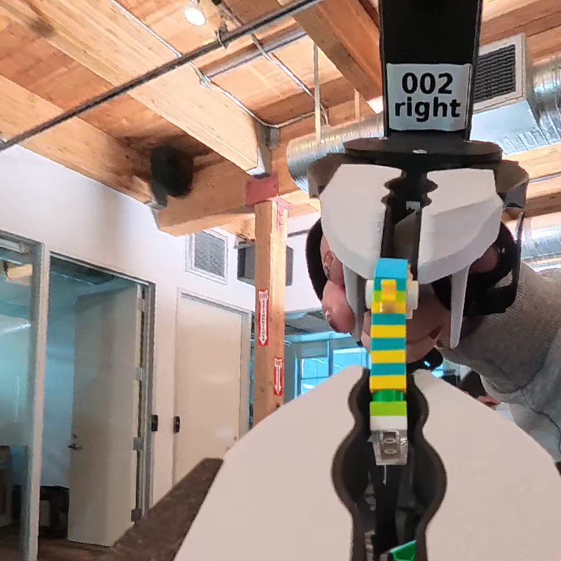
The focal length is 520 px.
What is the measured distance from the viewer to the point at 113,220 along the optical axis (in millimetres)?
4959

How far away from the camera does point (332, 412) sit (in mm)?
104

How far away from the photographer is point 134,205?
16.870ft

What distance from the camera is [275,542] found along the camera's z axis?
0.239 ft

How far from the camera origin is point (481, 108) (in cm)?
264.8

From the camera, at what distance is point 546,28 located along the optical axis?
331.3 centimetres

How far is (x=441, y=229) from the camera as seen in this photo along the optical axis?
15.8 centimetres

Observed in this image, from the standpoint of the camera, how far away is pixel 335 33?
3086 millimetres
